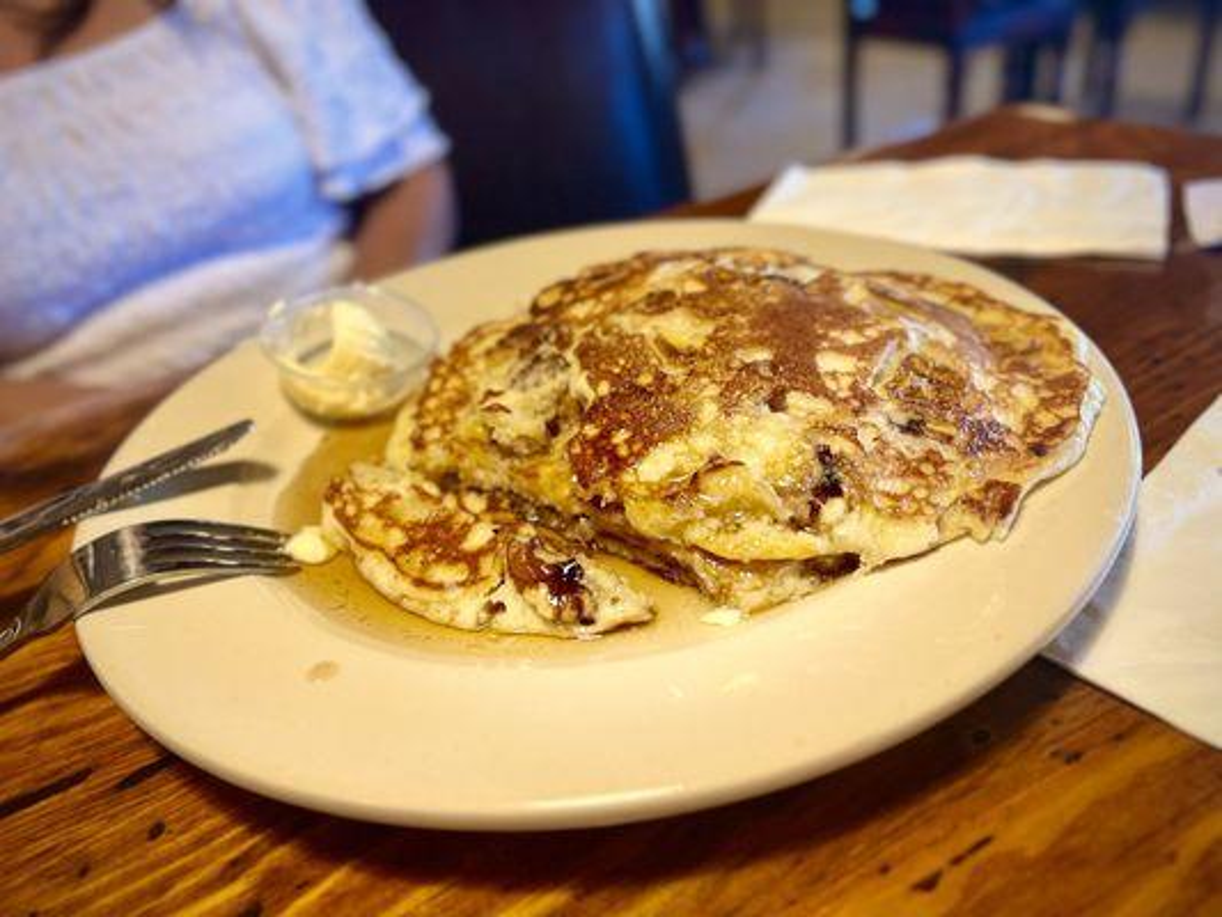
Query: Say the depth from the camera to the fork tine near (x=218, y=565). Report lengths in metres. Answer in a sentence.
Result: Seen from the camera, the fork tine near (x=218, y=565) lies at a depth of 0.415 m.
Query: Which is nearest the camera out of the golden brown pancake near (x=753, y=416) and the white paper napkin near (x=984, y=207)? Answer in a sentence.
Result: Between the golden brown pancake near (x=753, y=416) and the white paper napkin near (x=984, y=207), the one closer to the camera is the golden brown pancake.
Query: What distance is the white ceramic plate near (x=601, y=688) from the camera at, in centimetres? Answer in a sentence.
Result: From the viewpoint of this photo, the white ceramic plate near (x=601, y=688) is 36.5 cm away.
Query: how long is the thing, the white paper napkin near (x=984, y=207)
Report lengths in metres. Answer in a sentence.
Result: The object referred to as the white paper napkin near (x=984, y=207) is roughly 0.175 m long.
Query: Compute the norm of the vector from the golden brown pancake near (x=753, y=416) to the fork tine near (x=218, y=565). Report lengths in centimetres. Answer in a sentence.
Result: The Euclidean distance from the golden brown pancake near (x=753, y=416) to the fork tine near (x=218, y=565) measures 16.2 cm.
